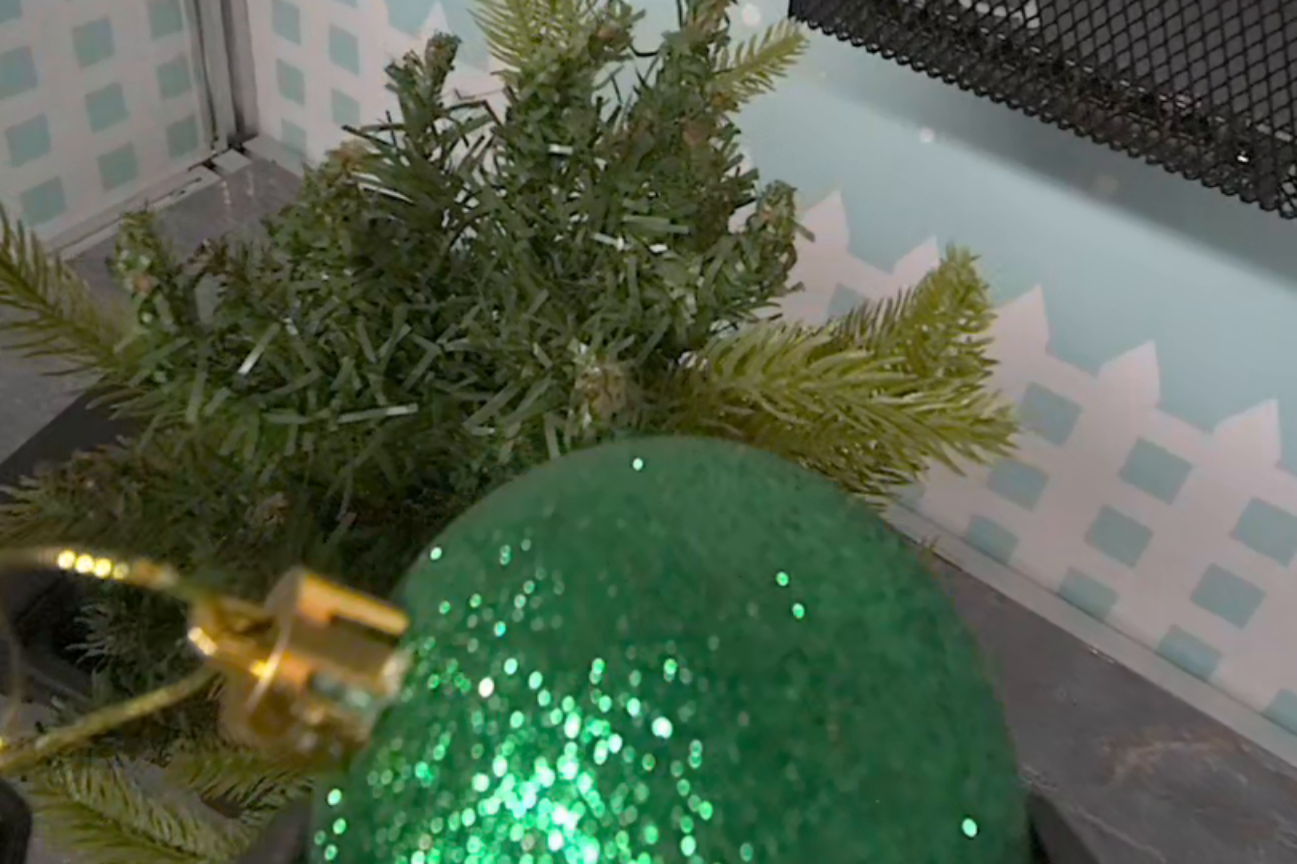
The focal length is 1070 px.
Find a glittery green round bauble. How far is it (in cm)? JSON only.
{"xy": [672, 839], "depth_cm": 6.9}
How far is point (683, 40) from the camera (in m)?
0.22
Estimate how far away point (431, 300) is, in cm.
21.6
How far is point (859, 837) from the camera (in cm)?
7.1
